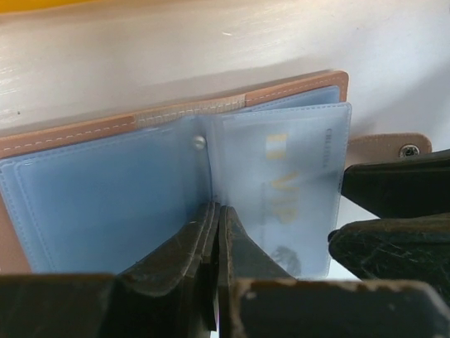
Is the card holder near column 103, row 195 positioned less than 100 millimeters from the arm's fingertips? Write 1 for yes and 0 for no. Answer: 1
